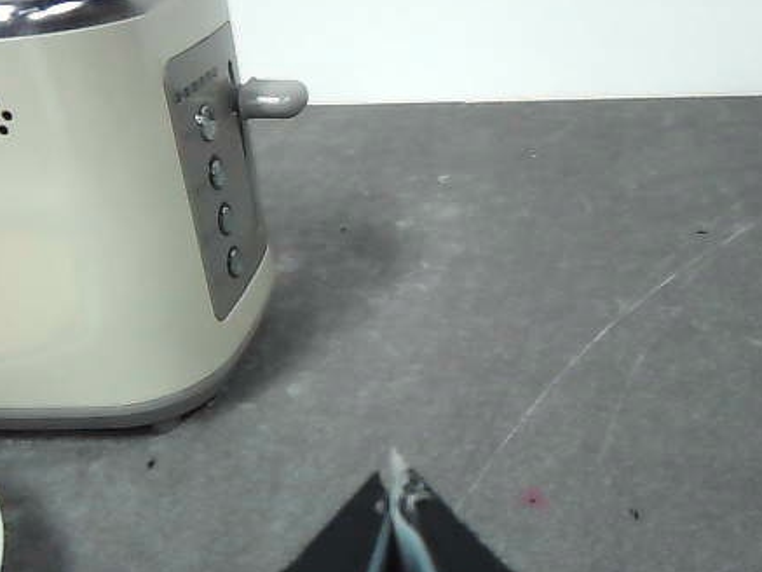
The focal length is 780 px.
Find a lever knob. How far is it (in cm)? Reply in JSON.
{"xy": [269, 95], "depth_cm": 34.4}
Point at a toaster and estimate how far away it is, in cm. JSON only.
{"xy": [18, 185], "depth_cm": 27.8}
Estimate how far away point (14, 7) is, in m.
0.252
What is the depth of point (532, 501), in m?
0.301
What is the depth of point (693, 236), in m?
0.479
